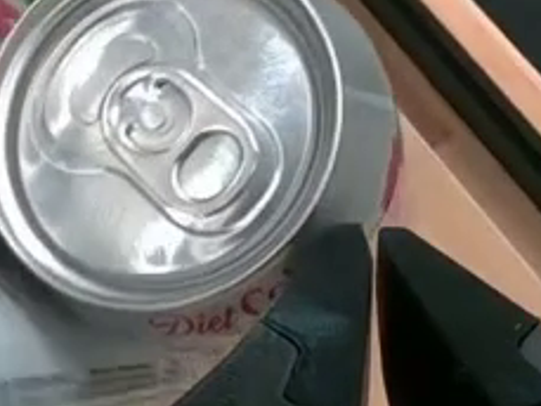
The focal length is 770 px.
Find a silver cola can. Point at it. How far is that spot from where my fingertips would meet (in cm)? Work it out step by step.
Where the fingertips would meet: at (385, 265), depth ~ 10.9 cm
Silver cola can: at (187, 140), depth ~ 11.0 cm
Ahead = object depth - fingertip depth = 11.0 - 10.9 = 0.1 cm
Right of the fingertips ~ -2.8 cm
Down from the fingertips ~ -1.8 cm
Total distance = sqrt(ahead**2 + right**2 + down**2) = sqrt(0.1**2 + (-2.8)**2 + (-1.8)**2) = 3.3 cm
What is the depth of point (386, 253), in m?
0.095
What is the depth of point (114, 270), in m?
0.106
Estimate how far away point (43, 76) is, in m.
0.117
